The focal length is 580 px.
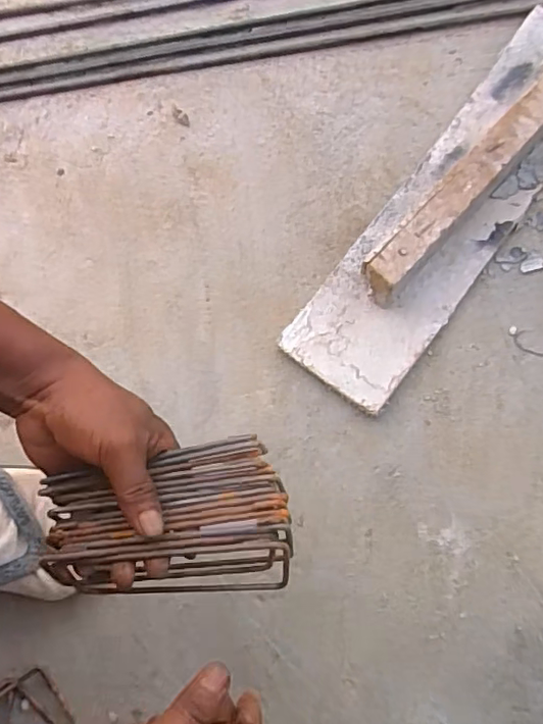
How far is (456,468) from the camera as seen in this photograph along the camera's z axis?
0.583 m

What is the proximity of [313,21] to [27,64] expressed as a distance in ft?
1.253

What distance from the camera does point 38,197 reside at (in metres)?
0.696

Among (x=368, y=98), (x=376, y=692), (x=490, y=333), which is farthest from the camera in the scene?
(x=368, y=98)

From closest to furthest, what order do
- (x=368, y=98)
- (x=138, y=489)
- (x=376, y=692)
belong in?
(x=138, y=489) < (x=376, y=692) < (x=368, y=98)

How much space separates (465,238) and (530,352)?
0.143m

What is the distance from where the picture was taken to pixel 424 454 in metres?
0.588

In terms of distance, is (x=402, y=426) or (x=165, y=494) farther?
(x=402, y=426)

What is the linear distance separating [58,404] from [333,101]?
54.9cm

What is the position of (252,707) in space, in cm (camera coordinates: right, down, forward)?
(-1.2, 21.6, 36.3)

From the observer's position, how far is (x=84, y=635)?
54.8 centimetres

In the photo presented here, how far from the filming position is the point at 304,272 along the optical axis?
0.649m

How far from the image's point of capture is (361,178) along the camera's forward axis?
68.2cm

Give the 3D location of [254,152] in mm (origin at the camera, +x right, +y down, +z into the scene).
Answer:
(-20, -255, 700)

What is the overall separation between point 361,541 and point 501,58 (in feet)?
1.990

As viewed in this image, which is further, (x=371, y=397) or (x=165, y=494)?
(x=371, y=397)

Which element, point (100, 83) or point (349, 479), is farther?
point (100, 83)

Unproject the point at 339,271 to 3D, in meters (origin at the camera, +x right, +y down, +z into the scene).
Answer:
(0.075, -0.099, 0.629)

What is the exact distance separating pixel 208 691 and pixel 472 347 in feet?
1.407

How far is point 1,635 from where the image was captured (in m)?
0.555

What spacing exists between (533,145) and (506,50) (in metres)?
0.147

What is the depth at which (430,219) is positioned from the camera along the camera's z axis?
0.580m

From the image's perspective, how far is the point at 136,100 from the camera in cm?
73.2
